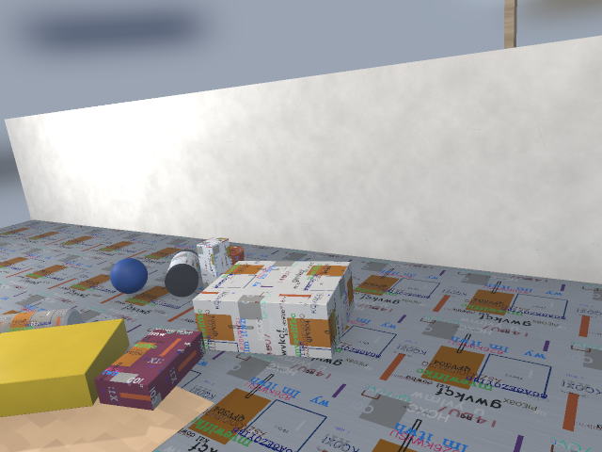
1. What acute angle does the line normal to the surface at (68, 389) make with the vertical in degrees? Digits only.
90
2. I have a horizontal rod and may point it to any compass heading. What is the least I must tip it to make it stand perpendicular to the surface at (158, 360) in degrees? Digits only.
90
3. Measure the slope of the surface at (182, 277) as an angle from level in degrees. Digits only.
90
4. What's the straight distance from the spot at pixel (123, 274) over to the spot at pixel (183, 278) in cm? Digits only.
11.4
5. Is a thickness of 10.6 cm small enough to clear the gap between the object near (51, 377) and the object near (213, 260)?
Yes.
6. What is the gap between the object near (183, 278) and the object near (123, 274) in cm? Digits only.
4.0
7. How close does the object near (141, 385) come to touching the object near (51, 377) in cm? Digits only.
0.7
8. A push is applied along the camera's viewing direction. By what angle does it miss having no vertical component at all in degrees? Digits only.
15
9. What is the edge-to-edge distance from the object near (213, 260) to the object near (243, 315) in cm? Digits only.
7.9
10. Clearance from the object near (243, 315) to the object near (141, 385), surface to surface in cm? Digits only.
1.0
